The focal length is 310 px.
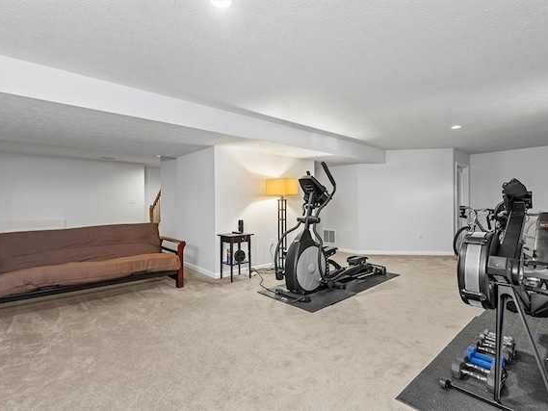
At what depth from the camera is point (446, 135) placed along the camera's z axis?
205 inches

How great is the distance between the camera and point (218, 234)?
4672 mm

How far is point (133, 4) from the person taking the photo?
170 centimetres

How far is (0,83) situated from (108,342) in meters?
2.22

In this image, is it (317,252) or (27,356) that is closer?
(27,356)

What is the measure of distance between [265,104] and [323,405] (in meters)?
2.86

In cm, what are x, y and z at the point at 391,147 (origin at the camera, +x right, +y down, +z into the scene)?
(240, -118, 634)

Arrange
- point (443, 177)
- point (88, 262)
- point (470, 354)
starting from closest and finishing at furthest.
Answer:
1. point (470, 354)
2. point (88, 262)
3. point (443, 177)

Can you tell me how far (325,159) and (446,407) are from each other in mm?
4654

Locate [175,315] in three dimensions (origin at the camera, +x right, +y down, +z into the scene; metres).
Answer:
(-1.02, 1.14, 3.15)

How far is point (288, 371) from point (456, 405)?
1.02 m

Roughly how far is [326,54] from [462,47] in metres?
0.97

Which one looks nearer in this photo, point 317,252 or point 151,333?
point 151,333

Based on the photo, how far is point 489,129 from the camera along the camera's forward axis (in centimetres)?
484

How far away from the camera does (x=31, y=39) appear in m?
2.06

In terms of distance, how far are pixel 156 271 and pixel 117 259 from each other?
1.66 ft

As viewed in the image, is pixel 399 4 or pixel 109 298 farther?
pixel 109 298

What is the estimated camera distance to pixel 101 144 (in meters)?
4.40

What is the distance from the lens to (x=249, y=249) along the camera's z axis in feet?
15.3

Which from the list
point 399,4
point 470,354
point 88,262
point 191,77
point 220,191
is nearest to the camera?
point 399,4

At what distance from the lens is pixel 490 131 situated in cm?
497

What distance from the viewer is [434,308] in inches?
133

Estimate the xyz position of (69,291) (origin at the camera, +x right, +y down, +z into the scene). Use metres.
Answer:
(-2.28, 0.96, 3.37)
